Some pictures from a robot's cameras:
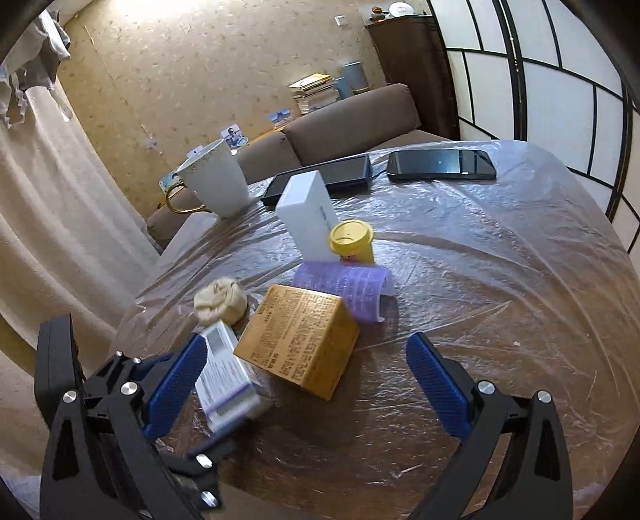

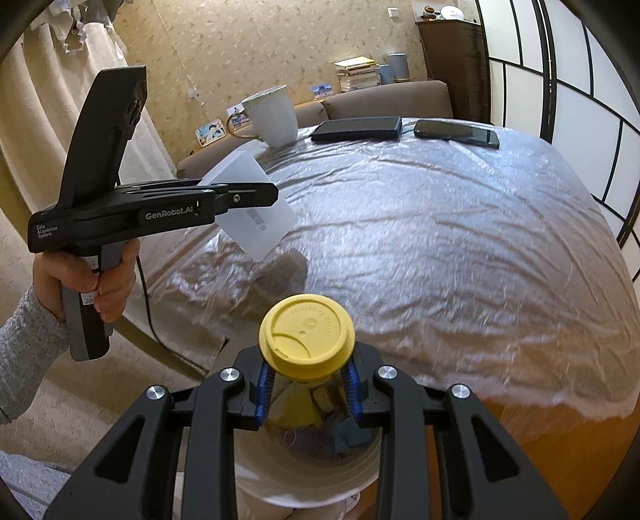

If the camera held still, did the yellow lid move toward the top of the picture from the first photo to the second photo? no
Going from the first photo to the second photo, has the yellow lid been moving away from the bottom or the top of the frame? the top
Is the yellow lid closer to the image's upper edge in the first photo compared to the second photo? yes
